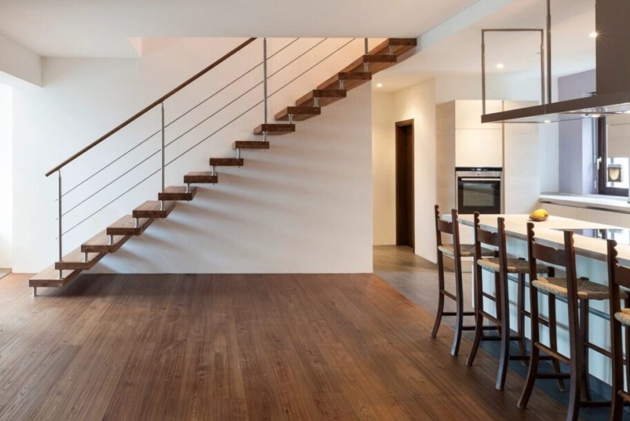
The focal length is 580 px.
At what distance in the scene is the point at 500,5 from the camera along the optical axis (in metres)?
4.44

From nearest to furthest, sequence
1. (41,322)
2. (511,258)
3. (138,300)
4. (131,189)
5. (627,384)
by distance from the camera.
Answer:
1. (627,384)
2. (511,258)
3. (41,322)
4. (138,300)
5. (131,189)

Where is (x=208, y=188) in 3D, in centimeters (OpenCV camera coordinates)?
(-132, -28, 702)

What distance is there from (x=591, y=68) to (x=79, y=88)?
6.29m

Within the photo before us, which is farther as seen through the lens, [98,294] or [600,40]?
[98,294]

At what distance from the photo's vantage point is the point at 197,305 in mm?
5543

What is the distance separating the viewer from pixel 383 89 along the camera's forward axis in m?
9.07

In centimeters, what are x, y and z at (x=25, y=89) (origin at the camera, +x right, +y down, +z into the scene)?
(-352, -146, 661)

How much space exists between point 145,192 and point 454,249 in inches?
162

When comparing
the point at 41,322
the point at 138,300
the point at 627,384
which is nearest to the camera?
the point at 627,384

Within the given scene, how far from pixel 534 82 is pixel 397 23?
321 centimetres

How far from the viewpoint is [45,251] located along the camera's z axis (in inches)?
268

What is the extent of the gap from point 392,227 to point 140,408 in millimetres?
6685

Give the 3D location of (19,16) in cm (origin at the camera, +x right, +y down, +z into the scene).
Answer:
(-259, -170, 473)

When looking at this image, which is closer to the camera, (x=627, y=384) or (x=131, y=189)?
(x=627, y=384)

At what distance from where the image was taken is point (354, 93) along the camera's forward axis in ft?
23.4

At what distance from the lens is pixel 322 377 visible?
149 inches

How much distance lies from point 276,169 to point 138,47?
2.22 meters

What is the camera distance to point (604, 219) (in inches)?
253

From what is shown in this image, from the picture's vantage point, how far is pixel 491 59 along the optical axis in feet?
21.8

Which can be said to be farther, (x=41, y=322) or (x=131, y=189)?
(x=131, y=189)

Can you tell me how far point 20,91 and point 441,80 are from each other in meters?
5.32

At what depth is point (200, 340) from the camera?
14.7 feet
